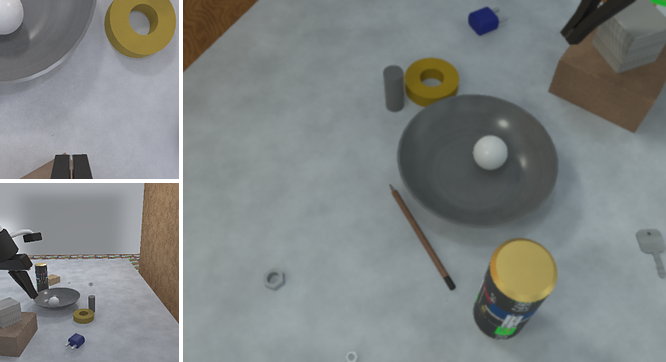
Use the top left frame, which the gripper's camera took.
What is the depth value of the ball at [0, 11]?
Answer:
21.7cm
Say the depth of pixel [177, 76].
Answer:
29.8cm
Does pixel [103, 129] sit beyond the 50cm mark from the camera? Reply YES or NO.
Answer:
NO
What depth does the camera see pixel [52, 151] at?
Answer:
26.1cm
Check whether pixel [57, 64] lies at a greater depth than pixel [164, 114]. Reply YES or NO.
Answer:
NO
At what distance from the camera does pixel [117, 91] appear?
Answer:
28.1cm
Depth of pixel [159, 70] from the viewer?
Answer:
29.4cm
